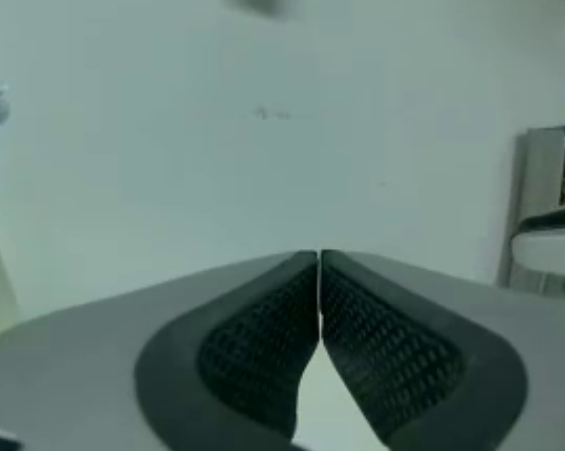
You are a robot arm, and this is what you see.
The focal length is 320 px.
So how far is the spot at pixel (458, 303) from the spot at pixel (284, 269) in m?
0.053 meters

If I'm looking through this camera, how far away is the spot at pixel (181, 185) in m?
0.432 meters

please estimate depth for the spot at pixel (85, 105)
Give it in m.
0.335 meters

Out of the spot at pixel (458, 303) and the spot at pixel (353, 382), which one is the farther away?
the spot at pixel (353, 382)

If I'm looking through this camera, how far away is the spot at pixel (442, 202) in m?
0.765 meters

